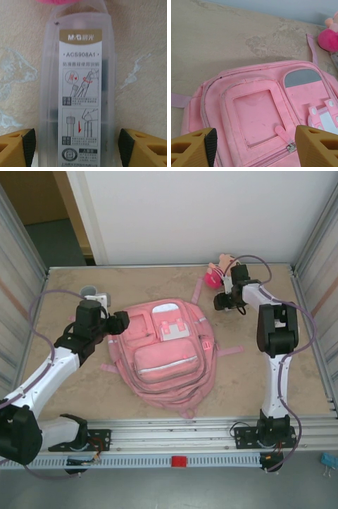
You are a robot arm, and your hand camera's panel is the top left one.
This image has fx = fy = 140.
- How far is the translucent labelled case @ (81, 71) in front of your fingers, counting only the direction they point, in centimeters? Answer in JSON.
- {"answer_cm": 0.9}
